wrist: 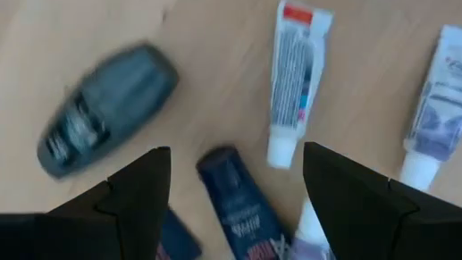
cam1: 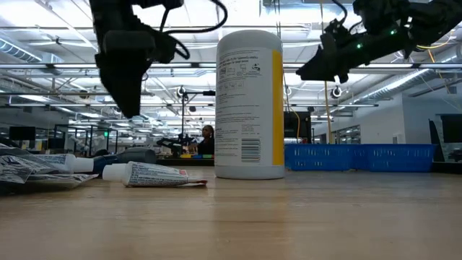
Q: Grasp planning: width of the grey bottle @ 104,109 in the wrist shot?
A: 1.7 inches
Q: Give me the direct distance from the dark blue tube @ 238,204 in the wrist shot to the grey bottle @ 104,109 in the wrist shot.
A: 3.9 inches
